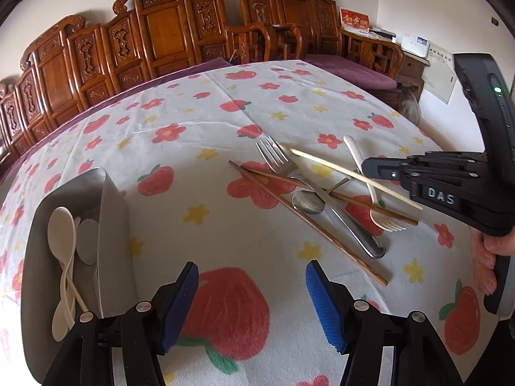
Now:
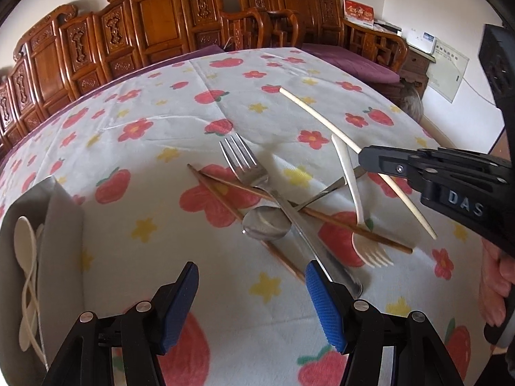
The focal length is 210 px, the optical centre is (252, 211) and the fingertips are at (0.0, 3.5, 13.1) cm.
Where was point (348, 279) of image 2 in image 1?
[373, 244]
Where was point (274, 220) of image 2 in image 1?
[311, 201]
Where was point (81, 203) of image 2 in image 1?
[124, 195]
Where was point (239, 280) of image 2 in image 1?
[288, 248]
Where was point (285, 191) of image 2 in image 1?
[314, 180]
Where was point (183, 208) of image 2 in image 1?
[231, 196]
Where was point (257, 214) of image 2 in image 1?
[297, 196]
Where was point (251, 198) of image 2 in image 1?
[288, 186]
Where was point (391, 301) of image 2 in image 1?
[407, 262]
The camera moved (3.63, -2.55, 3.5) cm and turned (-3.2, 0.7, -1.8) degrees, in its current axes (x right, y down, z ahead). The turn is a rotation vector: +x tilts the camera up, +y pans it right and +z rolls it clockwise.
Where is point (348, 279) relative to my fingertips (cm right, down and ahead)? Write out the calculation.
Same point in image 1: (373, 244)
Lens distortion: significant, but it mostly cancels in the depth
With the camera's turn undone = (373, 244) rotated by (3.2, -0.7, 1.8) degrees = (368, 236)
Parallax in y = 236 - 279 = -43 px
Pixels from centre = 236 - 211 = 25 px
Depth = (focal length * move down - pixels from centre * move ahead) / parallax = (210 * (-2.55) - 25 * 3.5) / (-43) = (-535.5 - 87.5) / (-43) = -623 / (-43) = 14.5 cm
Right of the camera ~ 7.4 cm
Down from the camera ~ 5.3 cm
From the fingertips = (right, down, depth) - fingertips = (7.4, 5.3, 14.5) - (0.0, 3.5, 13.1) = (7.4, 1.8, 1.4) cm
If I closed now, would that point be between the fingertips? no
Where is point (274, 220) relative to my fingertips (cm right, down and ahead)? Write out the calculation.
Same point in image 1: (311, 201)
Lens distortion: small
With the camera's turn undone = (311, 201) rotated by (3.2, -0.7, 1.8) degrees = (309, 191)
Parallax in x = 309 - 274 = 35 px
Pixels from centre = 309 - 252 = 57 px
Depth = (focal length * move right - pixels from centre * move ahead) / parallax = (210 * 3.63 - 57 * 3.5) / 35 = (762.3 - 199.5) / 35 = 562.8 / 35 = 16.1 cm
Right of the camera = (x - centre x) * depth / focal length = (274 - 252) * 16.1 / 210 = 1.7 cm
Down from the camera = (y - centre y) * depth / focal length = (220 - 211) * 16.1 / 210 = 0.7 cm
From the fingertips = (right, down, depth) - fingertips = (1.7, 0.7, 16.1) - (0.0, 3.5, 13.1) = (1.7, -2.8, 3.0) cm
If I closed now, would that point be between the fingertips? no
